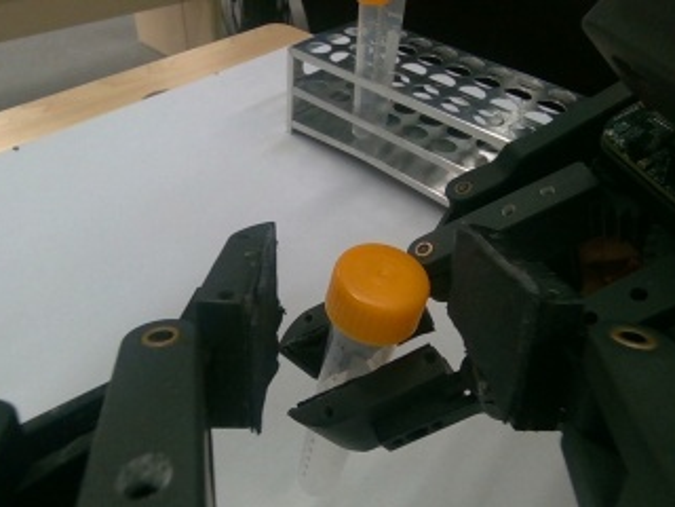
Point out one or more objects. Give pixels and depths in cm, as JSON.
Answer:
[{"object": "tube", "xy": [357, 317], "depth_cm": 9.6}]

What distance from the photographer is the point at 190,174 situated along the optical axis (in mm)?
339

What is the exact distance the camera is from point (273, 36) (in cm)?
58.9

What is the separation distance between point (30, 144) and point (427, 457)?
1.170 ft

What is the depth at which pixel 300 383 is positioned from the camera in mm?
230

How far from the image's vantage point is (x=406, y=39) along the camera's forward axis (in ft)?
1.22

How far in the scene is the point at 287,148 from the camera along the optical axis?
375 mm

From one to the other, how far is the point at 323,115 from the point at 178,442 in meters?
0.35

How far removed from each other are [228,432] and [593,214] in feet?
0.57

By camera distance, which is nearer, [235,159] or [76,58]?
[235,159]

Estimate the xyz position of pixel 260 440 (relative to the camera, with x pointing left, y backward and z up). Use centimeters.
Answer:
(3.5, -20.8, -8.5)

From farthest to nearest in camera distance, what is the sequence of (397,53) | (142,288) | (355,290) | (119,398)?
1. (397,53)
2. (142,288)
3. (355,290)
4. (119,398)

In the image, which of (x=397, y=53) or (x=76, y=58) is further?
(x=76, y=58)

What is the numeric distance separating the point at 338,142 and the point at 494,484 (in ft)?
0.84

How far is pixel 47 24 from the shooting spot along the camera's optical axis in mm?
1293

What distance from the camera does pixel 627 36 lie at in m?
0.08

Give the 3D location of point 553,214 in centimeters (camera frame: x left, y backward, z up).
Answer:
(-5.3, -11.4, 1.0)

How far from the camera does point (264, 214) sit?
316 millimetres
